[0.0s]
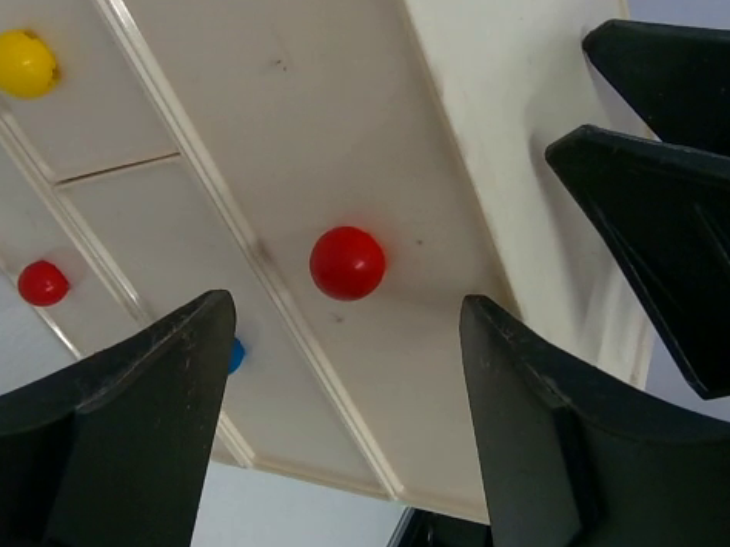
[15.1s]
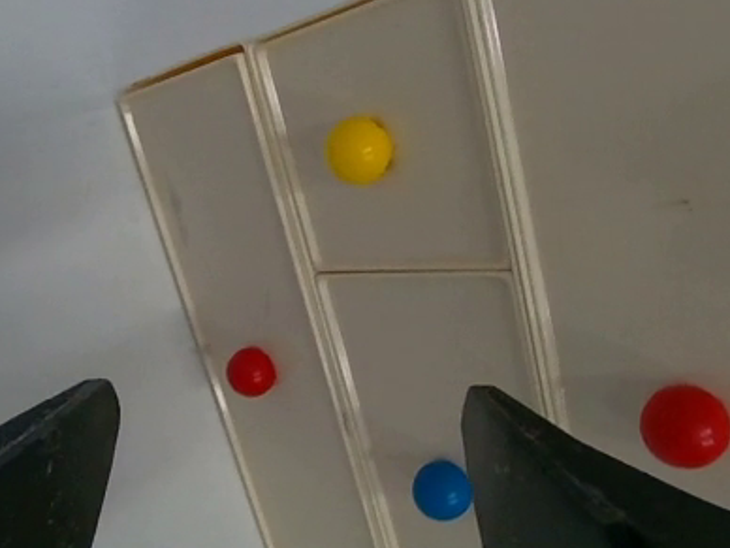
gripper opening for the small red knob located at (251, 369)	0.8 inches.
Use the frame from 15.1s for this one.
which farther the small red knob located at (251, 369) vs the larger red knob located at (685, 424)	The small red knob.
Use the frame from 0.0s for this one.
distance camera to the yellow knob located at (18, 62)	6.3 inches.
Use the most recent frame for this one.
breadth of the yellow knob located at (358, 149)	0.8 inches.
